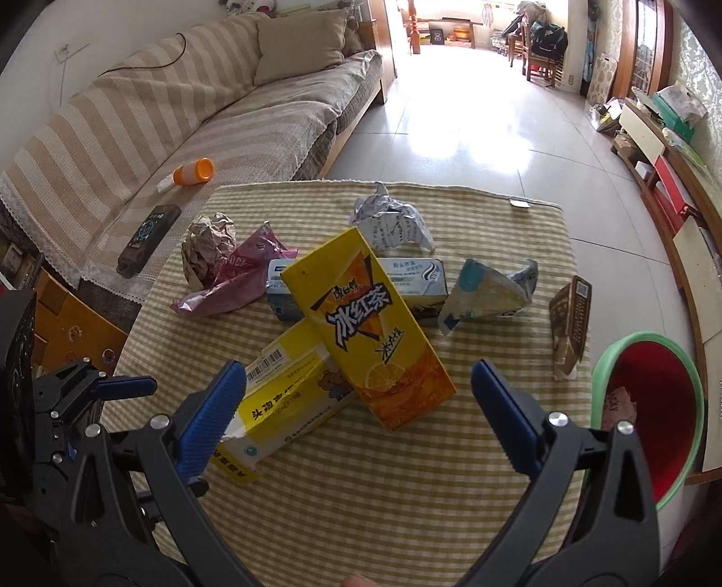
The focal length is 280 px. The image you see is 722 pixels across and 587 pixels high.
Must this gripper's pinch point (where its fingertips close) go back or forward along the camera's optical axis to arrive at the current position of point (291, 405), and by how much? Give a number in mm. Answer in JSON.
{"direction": "forward", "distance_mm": 55}

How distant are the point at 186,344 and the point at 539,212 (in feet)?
1.466

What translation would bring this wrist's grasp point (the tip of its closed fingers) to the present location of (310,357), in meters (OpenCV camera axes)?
(-0.040, 0.022, 0.082)

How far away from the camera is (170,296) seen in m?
0.307

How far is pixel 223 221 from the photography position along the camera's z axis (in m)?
0.296

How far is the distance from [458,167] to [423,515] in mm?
1178

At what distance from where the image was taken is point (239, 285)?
0.896 feet

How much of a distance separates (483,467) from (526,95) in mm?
2441

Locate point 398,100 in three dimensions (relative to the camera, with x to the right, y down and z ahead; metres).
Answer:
(0.256, -1.200, 1.535)

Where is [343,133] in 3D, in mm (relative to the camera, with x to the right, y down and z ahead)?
(-61, -567, 948)

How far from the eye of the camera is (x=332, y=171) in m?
1.148

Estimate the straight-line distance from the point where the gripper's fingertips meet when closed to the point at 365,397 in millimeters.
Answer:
54

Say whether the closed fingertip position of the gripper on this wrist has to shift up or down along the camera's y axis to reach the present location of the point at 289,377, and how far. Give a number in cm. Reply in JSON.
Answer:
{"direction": "down", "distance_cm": 3.7}

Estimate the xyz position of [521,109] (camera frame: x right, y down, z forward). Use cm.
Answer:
(109.1, -116.5, 135.6)

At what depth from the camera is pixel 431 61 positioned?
2153mm

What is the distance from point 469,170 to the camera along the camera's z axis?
1.029 metres

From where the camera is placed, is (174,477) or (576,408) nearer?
(174,477)

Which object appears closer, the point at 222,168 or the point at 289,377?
the point at 289,377

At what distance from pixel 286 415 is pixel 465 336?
160 mm

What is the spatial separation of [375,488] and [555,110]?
233.6 cm

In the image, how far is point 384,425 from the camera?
168 millimetres

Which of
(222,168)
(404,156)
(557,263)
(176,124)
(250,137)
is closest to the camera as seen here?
(557,263)

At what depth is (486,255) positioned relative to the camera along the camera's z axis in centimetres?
26.5

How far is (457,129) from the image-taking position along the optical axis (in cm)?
123.8

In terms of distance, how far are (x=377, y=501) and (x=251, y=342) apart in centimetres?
18.6

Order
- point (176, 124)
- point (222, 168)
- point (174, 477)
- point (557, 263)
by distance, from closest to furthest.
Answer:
point (174, 477), point (557, 263), point (222, 168), point (176, 124)

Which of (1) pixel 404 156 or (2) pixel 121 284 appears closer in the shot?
(2) pixel 121 284
